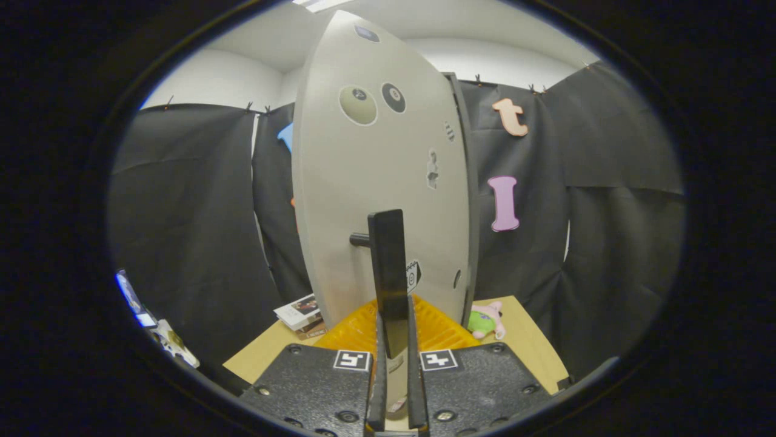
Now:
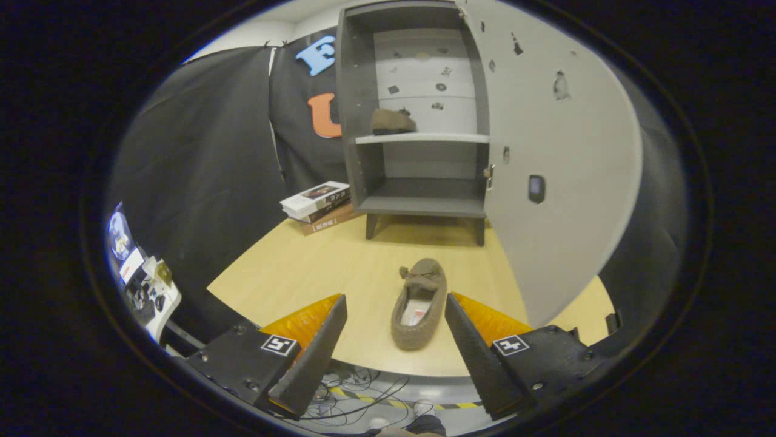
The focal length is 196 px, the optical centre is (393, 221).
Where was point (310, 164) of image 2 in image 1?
[295, 266]
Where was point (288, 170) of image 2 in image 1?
[275, 267]
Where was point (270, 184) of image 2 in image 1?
[261, 279]
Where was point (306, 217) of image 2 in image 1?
[301, 329]
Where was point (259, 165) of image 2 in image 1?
[248, 260]
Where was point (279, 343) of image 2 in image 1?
on the gripper
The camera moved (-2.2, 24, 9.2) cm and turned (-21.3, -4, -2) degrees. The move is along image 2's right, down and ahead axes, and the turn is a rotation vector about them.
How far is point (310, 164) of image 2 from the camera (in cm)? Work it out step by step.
Same point in image 1: (295, 266)
Lens distortion: too large to triangulate
Depth ~ 89.9 cm
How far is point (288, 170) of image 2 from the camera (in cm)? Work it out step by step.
Same point in image 1: (275, 267)
Lens distortion: too large to triangulate
Depth ~ 96.4 cm
